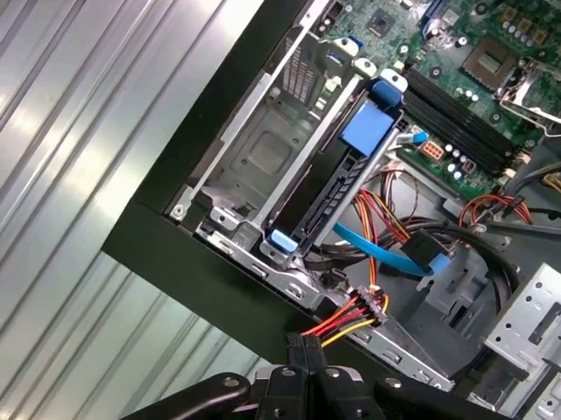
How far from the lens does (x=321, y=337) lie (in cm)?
18.7

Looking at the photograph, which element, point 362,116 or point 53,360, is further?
point 53,360

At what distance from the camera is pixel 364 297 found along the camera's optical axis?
0.195 metres

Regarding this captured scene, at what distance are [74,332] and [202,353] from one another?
13.9cm

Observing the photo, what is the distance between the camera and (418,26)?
334mm

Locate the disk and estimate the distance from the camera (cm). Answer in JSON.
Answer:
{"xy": [337, 188], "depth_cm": 20.9}

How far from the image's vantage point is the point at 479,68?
33.6 centimetres

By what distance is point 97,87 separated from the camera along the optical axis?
0.352m

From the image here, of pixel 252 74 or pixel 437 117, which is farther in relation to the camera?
pixel 437 117

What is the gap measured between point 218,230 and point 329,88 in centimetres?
14.0

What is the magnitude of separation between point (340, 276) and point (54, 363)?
1.057 ft

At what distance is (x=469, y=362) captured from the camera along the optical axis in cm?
22.9

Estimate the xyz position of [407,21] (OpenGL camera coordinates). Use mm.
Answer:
(123, 188, -334)

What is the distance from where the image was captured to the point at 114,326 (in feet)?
1.206

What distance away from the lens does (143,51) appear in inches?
13.84

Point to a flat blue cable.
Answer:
(378, 248)

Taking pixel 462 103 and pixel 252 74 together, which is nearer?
pixel 252 74

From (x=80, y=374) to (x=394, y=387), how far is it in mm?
382

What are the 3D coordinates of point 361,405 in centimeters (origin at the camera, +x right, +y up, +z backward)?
(2.1, -5.0, -8.9)
